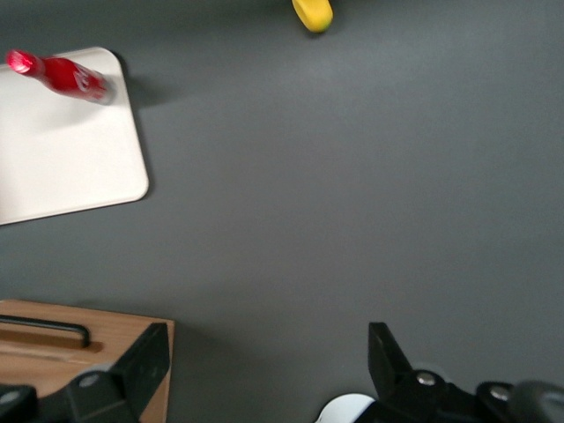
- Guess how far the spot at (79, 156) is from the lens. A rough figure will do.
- 60 centimeters
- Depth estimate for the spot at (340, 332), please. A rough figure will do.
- 66 centimeters
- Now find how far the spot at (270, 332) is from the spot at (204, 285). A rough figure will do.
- 16 centimeters
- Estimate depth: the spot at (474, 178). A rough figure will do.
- 62 centimeters
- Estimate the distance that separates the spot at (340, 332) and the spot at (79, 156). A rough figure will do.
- 58 centimeters
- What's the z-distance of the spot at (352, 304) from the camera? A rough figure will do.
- 65 centimeters
